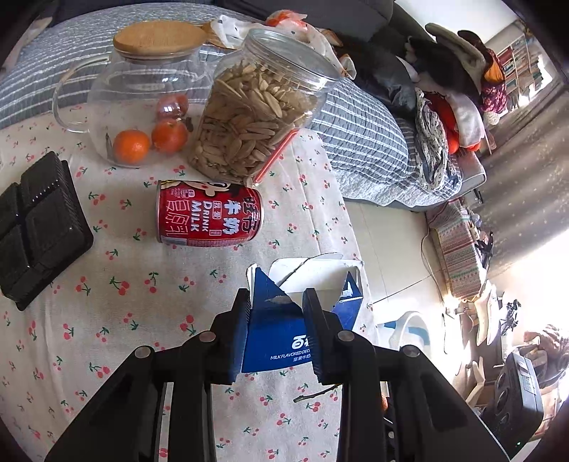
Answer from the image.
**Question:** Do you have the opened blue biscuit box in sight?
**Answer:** Yes.

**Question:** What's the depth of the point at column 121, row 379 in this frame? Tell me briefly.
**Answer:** About 4.9 centimeters.

